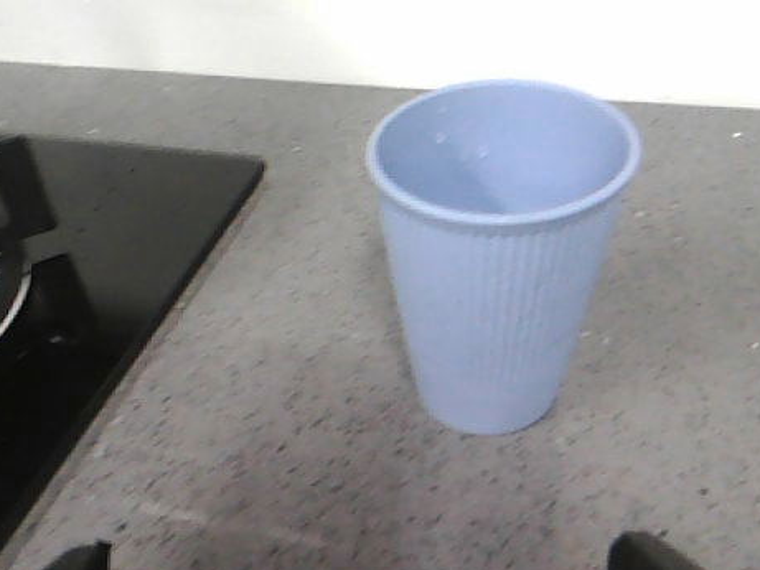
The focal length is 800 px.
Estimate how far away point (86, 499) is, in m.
0.297
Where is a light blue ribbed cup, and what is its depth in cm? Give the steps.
Pixel: (501, 177)
Endpoints: (420, 392), (528, 81)
Size in pixels = sqrt((528 - 420)^2 + (392 - 81)^2) = 329 px
Physical size: about 11.4 cm
Depth = focal length * physical size / size in pixels = 800 * 11.4 / 329 = 27.7 cm
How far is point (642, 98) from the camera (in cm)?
46.5
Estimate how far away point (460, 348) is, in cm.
26.4
